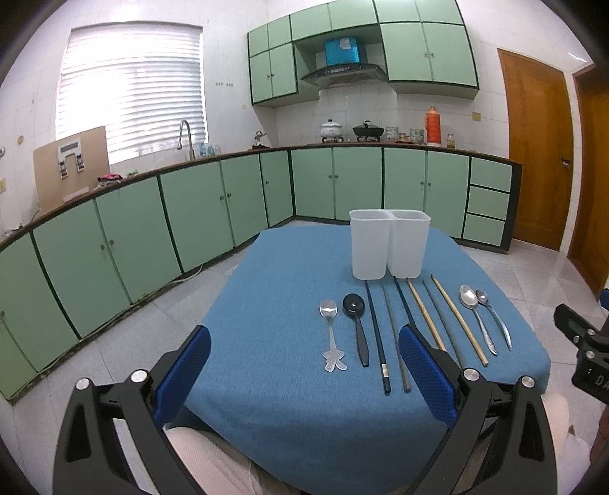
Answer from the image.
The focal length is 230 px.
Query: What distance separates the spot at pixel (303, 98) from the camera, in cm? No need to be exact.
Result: That's 212 centimeters.
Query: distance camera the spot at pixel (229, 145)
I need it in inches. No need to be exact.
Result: About 83 inches.
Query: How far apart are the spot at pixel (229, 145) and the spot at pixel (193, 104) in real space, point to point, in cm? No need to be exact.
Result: It comes to 61 centimeters.
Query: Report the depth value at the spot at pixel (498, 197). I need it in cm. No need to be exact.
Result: About 129 centimeters.
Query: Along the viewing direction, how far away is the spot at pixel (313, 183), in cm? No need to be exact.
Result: Looks like 216 centimeters.
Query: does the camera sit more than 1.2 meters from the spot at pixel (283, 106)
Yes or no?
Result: yes
